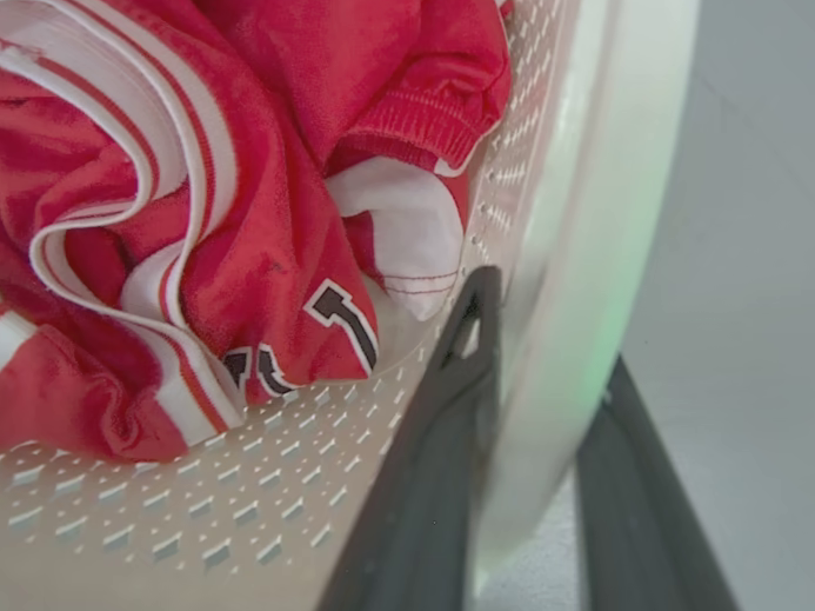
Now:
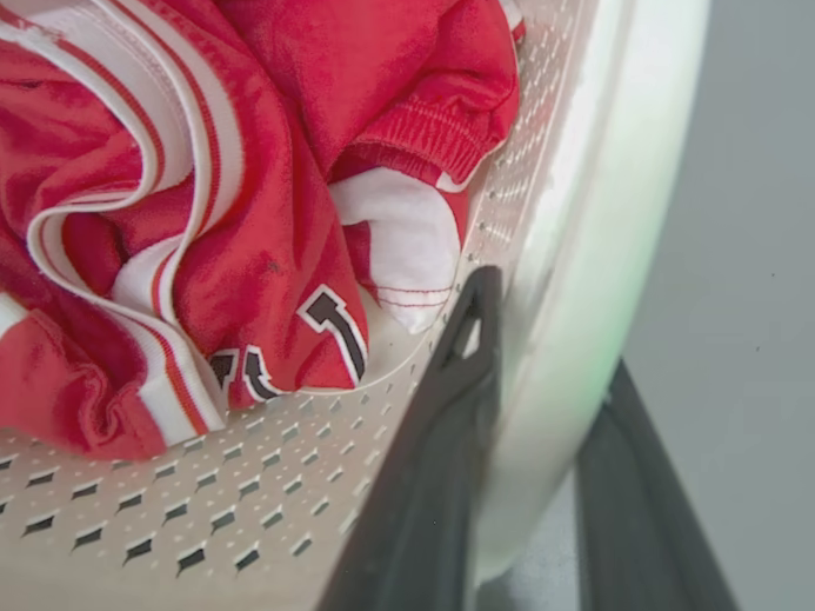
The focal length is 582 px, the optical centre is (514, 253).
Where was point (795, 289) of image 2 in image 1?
out of view
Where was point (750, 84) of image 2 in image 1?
out of view
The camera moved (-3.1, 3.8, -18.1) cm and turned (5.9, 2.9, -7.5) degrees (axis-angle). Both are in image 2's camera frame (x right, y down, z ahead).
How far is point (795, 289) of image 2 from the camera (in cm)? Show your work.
Match in image 1: out of view, so can't triangulate
Estimated depth ~ 42.6 cm
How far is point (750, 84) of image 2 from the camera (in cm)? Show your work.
Match in image 1: out of view, so can't triangulate
Estimated depth ~ 42.8 cm
